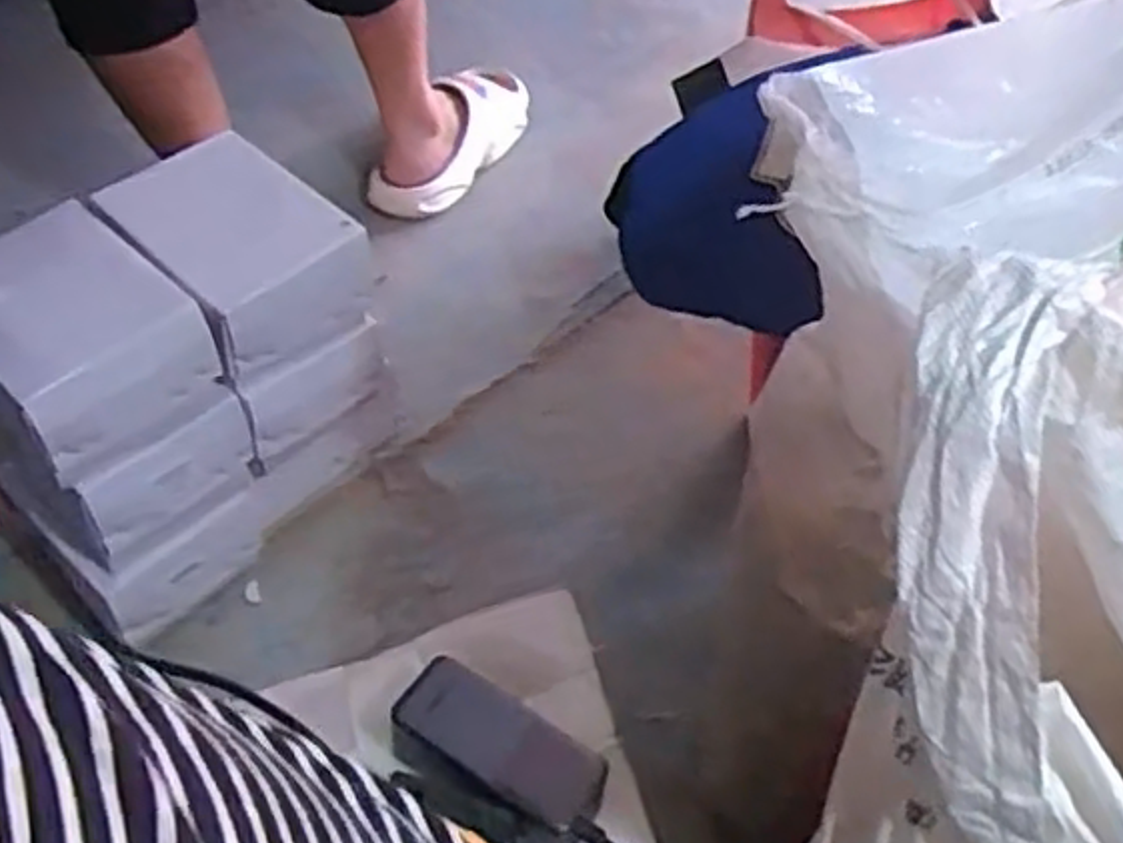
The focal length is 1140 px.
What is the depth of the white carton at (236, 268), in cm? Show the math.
Edges: (177, 153), (331, 339)
Real size: about 18.9 cm
Size in pixels = sqrt((331 - 177)^2 + (339 - 153)^2) = 241 px
Depth = focal length * real size / size in pixels = 1140 * 18.9 / 241 = 89.4 cm
